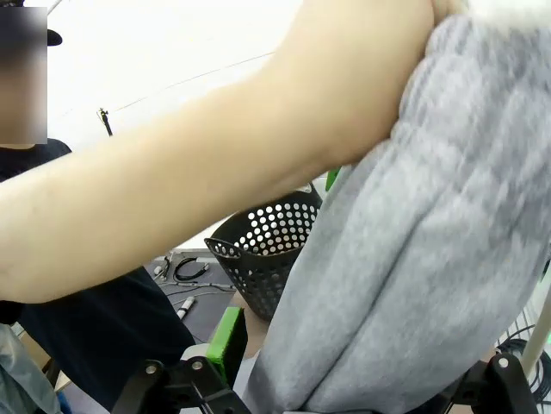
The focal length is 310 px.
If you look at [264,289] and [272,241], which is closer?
[264,289]

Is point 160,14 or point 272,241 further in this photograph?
point 160,14

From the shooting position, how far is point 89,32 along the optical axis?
1765 mm

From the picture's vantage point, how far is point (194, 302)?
83.32 inches

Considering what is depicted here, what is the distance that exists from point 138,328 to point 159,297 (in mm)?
98

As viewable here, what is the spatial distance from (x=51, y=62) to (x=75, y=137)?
73.4 centimetres

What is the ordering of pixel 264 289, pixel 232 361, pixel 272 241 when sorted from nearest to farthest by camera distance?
pixel 232 361 < pixel 264 289 < pixel 272 241

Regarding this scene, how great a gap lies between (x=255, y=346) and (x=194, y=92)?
166.8 cm

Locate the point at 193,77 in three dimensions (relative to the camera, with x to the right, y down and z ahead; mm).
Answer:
(-512, -835, 1778)

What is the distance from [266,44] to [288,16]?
20.4 centimetres

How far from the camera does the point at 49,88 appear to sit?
209.6 centimetres

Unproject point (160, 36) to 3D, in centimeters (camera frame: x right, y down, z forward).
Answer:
(-74.1, -112.5, 170.0)

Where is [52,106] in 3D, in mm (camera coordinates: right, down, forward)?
(-2025, -947, 2196)

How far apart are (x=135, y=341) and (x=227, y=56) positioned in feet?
5.339

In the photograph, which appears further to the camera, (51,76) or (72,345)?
(51,76)

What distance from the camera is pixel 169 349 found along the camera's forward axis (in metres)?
0.587

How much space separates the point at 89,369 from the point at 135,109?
6.532 feet

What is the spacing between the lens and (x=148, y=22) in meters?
1.665

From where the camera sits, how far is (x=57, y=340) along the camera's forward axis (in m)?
0.394

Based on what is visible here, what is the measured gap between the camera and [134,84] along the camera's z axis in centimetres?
191.3

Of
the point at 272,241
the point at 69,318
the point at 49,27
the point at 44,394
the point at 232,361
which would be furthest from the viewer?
the point at 49,27

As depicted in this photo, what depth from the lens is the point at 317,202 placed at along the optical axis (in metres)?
0.657

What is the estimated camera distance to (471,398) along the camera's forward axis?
0.257 feet
